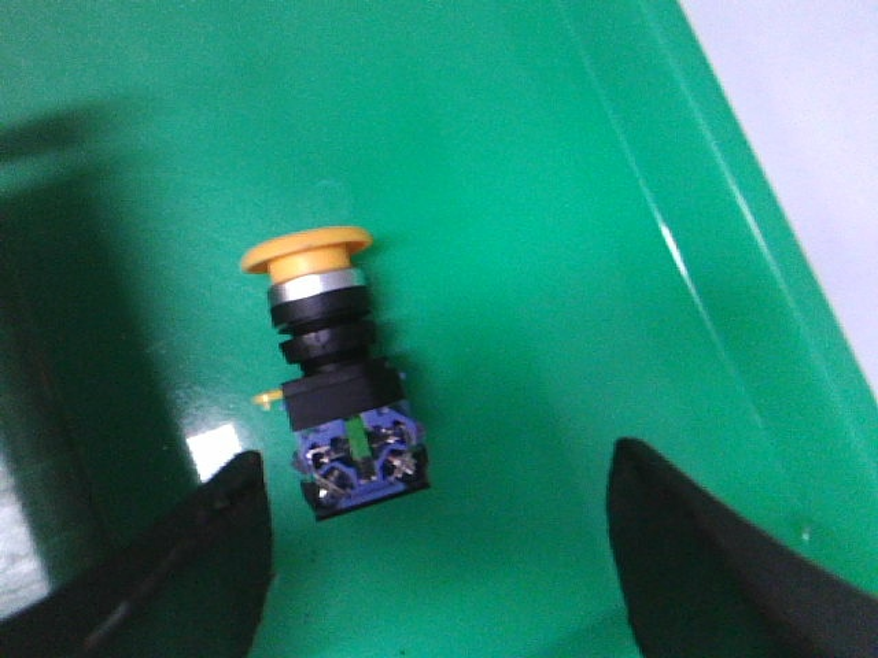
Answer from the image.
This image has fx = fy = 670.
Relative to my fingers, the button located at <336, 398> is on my left.
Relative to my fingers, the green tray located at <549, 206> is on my right.
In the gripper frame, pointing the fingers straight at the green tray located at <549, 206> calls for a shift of 3.8 cm to the right and 2.1 cm up.
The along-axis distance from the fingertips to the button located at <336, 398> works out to 7.4 cm.
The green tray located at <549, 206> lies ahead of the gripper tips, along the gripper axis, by 14.6 cm.
